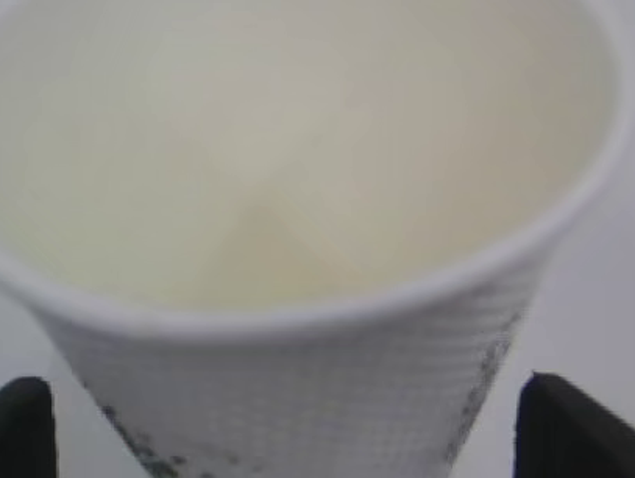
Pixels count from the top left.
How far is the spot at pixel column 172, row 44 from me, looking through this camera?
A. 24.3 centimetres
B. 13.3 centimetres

B. 13.3 centimetres

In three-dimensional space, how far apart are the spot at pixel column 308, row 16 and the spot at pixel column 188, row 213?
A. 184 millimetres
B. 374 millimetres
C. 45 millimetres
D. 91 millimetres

C. 45 millimetres

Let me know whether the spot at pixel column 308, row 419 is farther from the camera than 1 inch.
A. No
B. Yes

B. Yes

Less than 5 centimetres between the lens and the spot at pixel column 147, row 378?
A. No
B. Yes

A. No

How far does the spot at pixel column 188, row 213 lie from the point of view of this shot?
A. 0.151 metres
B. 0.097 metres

A. 0.151 metres

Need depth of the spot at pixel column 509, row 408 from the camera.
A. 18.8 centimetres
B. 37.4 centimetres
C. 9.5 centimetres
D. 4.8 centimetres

A. 18.8 centimetres

